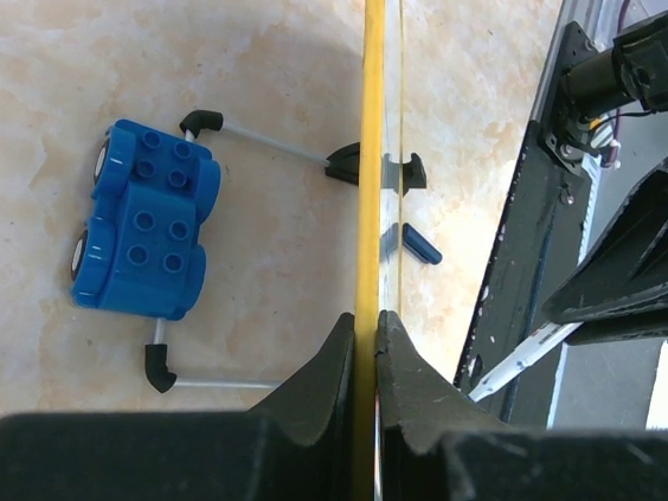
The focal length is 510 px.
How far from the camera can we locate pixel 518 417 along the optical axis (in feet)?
1.386

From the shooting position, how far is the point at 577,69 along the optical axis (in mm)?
537

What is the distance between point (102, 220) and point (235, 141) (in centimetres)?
10.0

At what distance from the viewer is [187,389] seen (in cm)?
27.7

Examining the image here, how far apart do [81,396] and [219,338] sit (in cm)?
7.3

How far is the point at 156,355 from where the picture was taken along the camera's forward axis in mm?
264

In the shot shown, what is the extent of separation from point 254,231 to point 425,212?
0.153m

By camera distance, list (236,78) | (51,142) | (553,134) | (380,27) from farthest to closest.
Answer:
(553,134) → (236,78) → (51,142) → (380,27)

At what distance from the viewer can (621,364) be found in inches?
21.23

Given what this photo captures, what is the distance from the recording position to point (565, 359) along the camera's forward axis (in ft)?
1.567

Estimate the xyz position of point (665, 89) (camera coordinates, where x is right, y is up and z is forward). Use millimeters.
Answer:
(310, 151, 458)

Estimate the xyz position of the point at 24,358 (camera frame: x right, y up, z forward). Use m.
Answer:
(-0.139, -0.049, 0.237)

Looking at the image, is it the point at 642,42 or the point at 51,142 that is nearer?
the point at 51,142

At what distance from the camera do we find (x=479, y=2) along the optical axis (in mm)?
500

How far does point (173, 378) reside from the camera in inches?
10.57

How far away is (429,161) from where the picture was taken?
41.8cm

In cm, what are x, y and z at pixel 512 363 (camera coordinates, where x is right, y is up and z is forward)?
(8.0, -5.0, 22.2)

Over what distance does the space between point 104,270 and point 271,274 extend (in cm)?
10.4

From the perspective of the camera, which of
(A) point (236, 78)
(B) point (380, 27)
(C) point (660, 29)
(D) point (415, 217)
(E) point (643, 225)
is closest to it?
(B) point (380, 27)

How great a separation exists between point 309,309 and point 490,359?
18.2 centimetres

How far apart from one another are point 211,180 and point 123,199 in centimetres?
5.0

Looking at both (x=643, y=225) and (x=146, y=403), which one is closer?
(x=643, y=225)

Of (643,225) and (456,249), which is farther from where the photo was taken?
(456,249)
